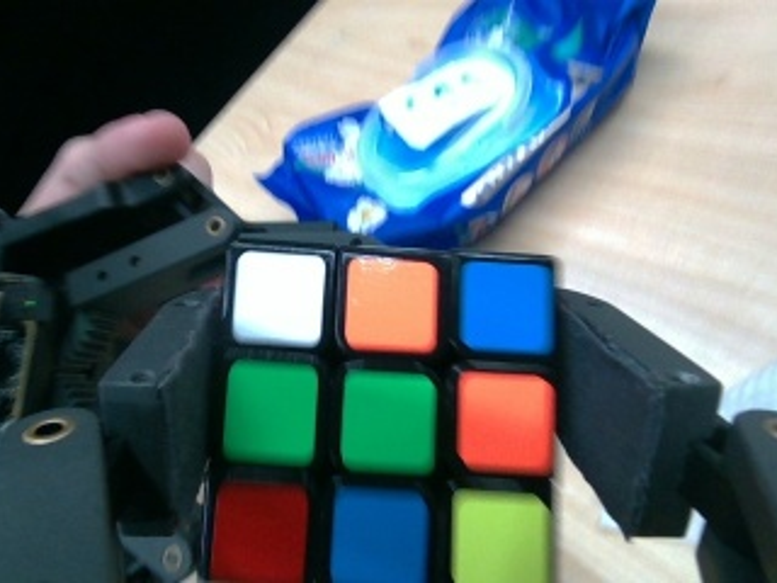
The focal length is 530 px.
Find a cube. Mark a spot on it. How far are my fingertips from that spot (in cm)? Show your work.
Where the fingertips would meet: at (380, 322), depth ~ 11.2 cm
Cube: at (389, 421), depth ~ 8.2 cm
Forward = object depth - fingertip depth = 8.2 - 11.2 = -3.0 cm
Right of the fingertips ~ -0.1 cm
Down from the fingertips ~ 1.4 cm
Distance = sqrt(forward**2 + right**2 + down**2) = sqrt((-3.0)**2 + (-0.1)**2 + 1.4**2) = 3.3 cm
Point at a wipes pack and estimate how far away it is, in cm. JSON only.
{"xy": [481, 134], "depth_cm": 26.2}
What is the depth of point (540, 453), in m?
0.08
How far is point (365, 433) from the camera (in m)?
0.08
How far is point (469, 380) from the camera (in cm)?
8.3
